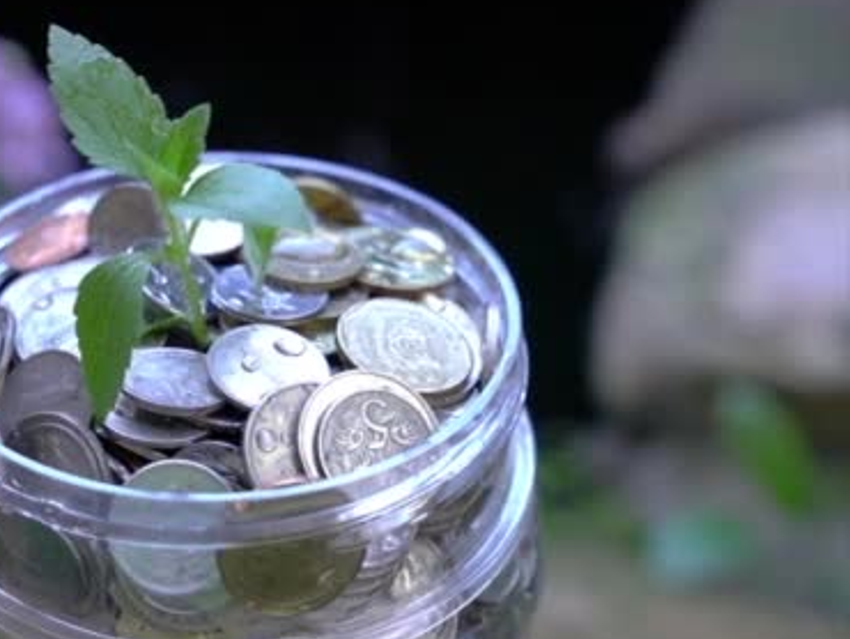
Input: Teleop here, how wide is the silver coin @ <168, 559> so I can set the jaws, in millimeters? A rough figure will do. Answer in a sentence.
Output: That'd be about 23 mm.
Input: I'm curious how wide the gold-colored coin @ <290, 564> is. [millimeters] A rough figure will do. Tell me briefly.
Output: Looks like 23 mm.
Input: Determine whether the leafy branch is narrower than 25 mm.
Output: no
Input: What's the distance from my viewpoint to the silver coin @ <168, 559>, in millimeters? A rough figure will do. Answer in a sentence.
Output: The camera is 391 mm from the silver coin @ <168, 559>.
